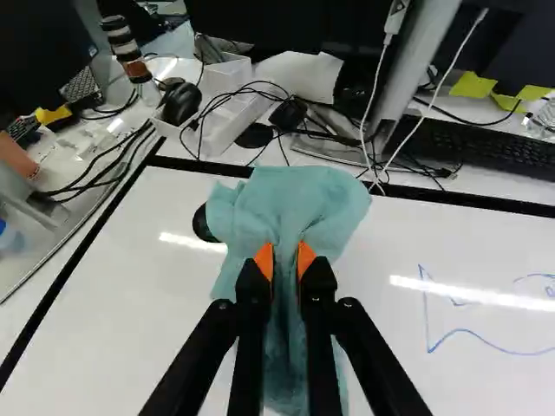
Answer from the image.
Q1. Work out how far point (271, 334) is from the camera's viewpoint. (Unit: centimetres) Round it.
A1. 14 cm

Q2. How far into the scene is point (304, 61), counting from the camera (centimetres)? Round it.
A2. 44 cm

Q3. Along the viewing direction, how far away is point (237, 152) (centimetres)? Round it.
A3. 43 cm

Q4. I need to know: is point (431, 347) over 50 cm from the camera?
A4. Nope

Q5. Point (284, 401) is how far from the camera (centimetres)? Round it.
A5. 14 cm

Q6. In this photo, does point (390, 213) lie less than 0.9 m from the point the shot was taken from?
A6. Yep

